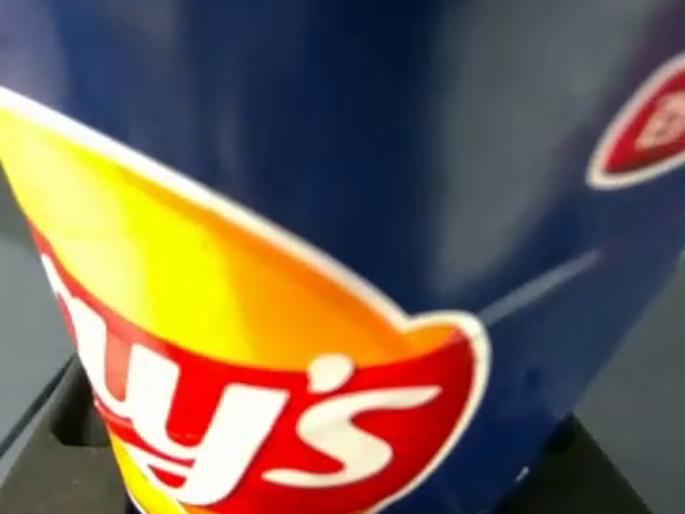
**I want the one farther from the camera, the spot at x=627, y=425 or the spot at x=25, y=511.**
The spot at x=627, y=425.

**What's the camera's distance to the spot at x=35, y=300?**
Around 10.5 inches.

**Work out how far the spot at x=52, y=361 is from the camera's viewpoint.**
Around 9.8 inches.

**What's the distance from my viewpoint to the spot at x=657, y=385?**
Around 10.3 inches.

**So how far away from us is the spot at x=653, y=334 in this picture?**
Around 11.0 inches.

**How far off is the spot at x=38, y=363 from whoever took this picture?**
Around 9.7 inches.

